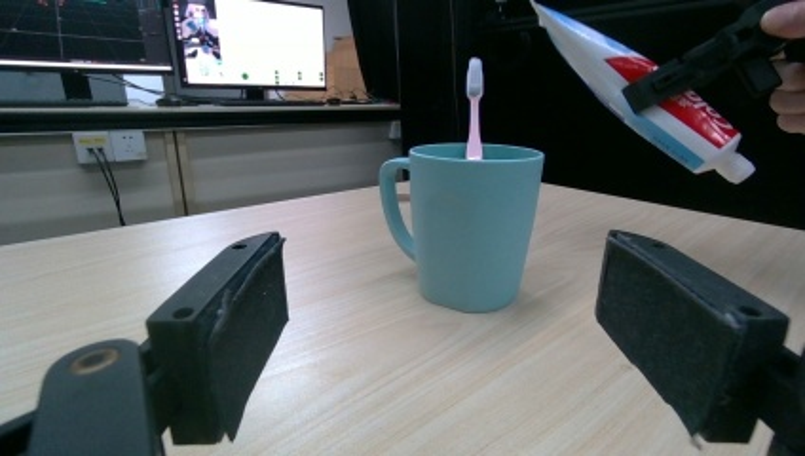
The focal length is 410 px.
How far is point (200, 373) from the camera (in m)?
0.07
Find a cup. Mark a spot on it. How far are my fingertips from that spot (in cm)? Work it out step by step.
Where the fingertips would meet: pixel (437, 255), depth ≈ 11.4 cm
Cup: pixel (469, 225), depth ≈ 24.6 cm
Forward = object depth − fingertip depth = 24.6 − 11.4 = 13.2 cm
Right of the fingertips ≈ 3.0 cm
Down from the fingertips ≈ -0.9 cm
Distance = √(forward² + right² + down²) = √(13.2² + 3.0² + (-0.9)²) = 13.6 cm
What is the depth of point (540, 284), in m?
0.31
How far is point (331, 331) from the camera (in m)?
0.25
